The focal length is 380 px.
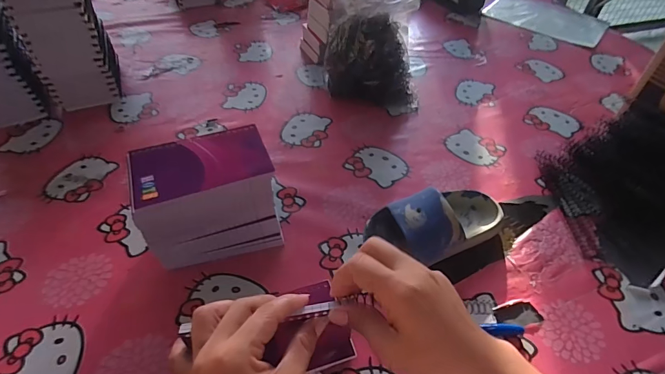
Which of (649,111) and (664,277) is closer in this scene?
(664,277)

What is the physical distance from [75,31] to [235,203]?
394 millimetres

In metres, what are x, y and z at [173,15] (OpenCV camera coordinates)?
(-0.358, -0.389, 0.857)

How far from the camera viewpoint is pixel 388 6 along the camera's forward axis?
0.533m

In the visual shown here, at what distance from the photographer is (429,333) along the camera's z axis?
9.46 inches

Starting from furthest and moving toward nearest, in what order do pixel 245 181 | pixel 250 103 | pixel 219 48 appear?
1. pixel 219 48
2. pixel 250 103
3. pixel 245 181

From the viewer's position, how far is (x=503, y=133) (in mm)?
599

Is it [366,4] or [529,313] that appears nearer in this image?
[529,313]

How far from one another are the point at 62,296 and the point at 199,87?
1.300ft

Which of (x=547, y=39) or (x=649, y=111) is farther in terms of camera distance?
(x=547, y=39)

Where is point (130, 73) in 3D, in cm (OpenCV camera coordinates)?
(-36.6, -20.6, 68.6)

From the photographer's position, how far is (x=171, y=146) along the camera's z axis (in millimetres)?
387

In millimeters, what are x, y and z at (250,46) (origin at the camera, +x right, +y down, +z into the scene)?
(-165, -285, 766)

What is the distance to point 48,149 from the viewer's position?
1.795 ft

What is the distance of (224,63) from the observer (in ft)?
2.355

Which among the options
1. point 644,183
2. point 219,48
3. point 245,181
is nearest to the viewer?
point 245,181

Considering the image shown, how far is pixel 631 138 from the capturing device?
518 mm

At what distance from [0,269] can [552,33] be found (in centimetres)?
104.3

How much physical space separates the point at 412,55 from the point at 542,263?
482mm

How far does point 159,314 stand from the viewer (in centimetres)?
39.0

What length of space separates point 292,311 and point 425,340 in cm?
9.8

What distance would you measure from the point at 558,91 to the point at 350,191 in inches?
18.11

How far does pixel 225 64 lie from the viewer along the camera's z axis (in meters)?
0.716
